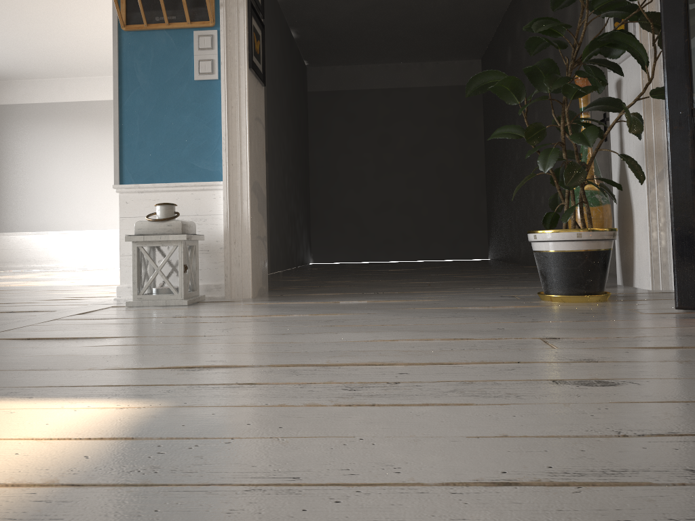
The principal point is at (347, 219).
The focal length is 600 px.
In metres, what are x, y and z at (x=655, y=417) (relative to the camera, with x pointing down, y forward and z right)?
(0.28, 0.84, 0.43)

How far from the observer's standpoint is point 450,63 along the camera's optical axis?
9.06m

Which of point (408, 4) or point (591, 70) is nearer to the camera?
point (591, 70)

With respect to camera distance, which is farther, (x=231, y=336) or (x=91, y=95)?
(x=91, y=95)

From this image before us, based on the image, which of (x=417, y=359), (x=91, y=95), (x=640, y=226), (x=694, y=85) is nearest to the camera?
(x=417, y=359)

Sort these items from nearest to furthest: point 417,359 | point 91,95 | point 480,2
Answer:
point 417,359 < point 480,2 < point 91,95

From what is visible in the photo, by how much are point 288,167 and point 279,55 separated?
130 centimetres

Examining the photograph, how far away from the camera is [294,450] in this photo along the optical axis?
74cm

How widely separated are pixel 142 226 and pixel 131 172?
47cm

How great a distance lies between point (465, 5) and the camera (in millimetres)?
6963

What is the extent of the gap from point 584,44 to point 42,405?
4.54 meters

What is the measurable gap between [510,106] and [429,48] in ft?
6.33

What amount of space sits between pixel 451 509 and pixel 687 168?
180 cm

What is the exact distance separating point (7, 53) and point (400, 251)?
242 inches

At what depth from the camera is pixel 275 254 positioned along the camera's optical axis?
20.1 ft

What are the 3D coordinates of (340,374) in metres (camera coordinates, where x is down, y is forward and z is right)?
(0.30, 1.18, -0.01)

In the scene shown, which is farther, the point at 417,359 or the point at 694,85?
the point at 694,85

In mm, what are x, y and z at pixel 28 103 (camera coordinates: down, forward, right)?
(-1825, 9442, -5011)

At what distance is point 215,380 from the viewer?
1.15 m

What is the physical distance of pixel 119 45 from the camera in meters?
3.14

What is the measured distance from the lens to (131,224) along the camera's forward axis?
3093mm

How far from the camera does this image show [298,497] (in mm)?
602

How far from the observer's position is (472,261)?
8019mm
